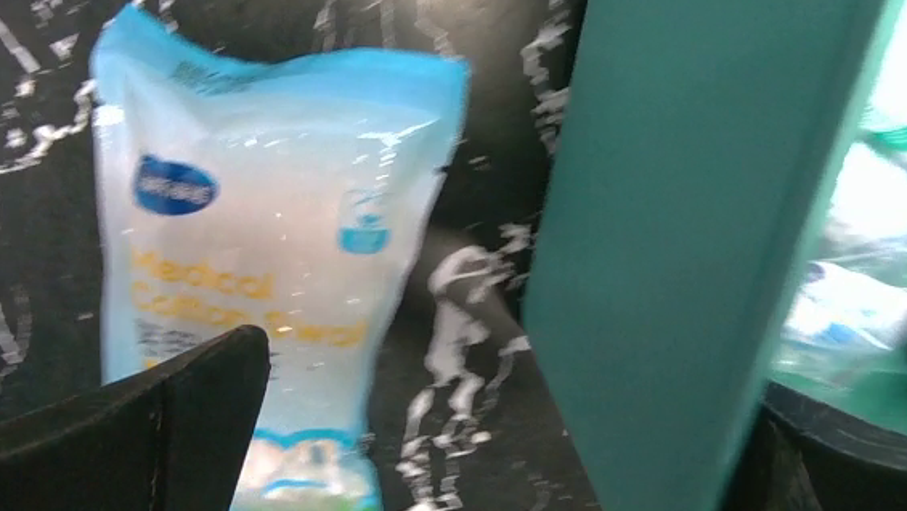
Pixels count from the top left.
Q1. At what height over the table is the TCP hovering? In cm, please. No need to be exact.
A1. 6 cm.

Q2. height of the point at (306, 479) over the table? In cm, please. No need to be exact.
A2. 2 cm.

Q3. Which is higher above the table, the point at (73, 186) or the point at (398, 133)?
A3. The point at (398, 133).

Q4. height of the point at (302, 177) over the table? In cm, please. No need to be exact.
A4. 3 cm.

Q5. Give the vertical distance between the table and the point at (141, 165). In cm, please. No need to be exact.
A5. 2 cm.

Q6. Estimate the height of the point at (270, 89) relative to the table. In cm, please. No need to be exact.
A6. 2 cm.

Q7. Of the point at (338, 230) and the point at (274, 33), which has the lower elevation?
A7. The point at (274, 33).

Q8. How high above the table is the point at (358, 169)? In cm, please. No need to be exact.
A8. 3 cm.

